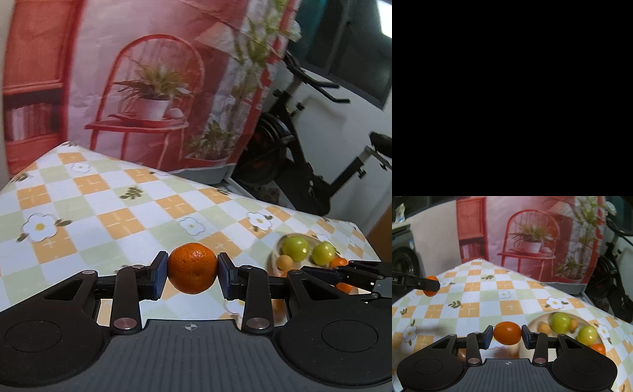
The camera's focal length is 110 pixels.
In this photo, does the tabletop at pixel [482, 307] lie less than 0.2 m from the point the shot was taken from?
No.
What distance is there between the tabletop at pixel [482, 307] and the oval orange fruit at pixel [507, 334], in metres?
0.17 m.
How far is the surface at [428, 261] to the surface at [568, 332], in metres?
1.36 m.
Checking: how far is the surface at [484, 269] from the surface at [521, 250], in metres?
0.42 m.
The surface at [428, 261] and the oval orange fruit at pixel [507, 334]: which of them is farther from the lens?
The surface at [428, 261].
